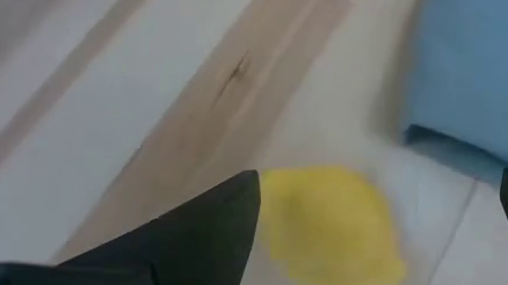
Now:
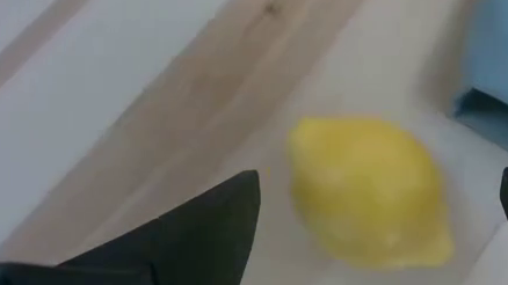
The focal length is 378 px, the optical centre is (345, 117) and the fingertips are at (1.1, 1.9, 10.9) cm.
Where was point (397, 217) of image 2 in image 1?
[361, 246]
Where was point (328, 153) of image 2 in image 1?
[296, 197]
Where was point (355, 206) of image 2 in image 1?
[327, 239]
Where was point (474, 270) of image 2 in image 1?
out of view
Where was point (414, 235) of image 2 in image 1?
[374, 263]
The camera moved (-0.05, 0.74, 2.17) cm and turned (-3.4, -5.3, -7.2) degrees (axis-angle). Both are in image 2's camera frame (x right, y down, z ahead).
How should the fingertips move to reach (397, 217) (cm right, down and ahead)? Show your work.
Match in image 1: (361, 246)
Lens distortion: small, but there's too little parallax to triangulate reliably
Depth by eye ≈ 12.1 cm
Right of the camera = (x - centre x) × depth / focal length = (397 - 345) × 12.1 / 378 = 1.7 cm
Down from the camera = (y - centre y) × depth / focal length = (217 - 117) × 12.1 / 378 = 3.2 cm
Offset = (right, down, depth) - fingertips = (1.7, 3.2, 12.1) - (1.1, 1.9, 10.9) = (0.6, 1.3, 1.2) cm
Between the fingers? maybe
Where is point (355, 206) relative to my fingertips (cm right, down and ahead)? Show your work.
Match in image 1: (327, 239)
Lens distortion: small
Corrected for the turn = (327, 239) rotated by (3.4, 5.3, 7.2) degrees = (348, 214)
Parallax in y = 214 - 206 = 8 px, too small to triangulate
Depth by eye ≈ 12.0 cm
Right of the camera = (x - centre x) × depth / focal length = (355 - 345) × 12.0 / 378 = 0.3 cm
Down from the camera = (y - centre y) × depth / focal length = (206 - 117) × 12.0 / 378 = 2.8 cm
Offset = (right, down, depth) - fingertips = (0.3, 2.8, 12.0) - (1.1, 1.9, 10.9) = (-0.8, 0.9, 1.1) cm
Between the fingers? maybe
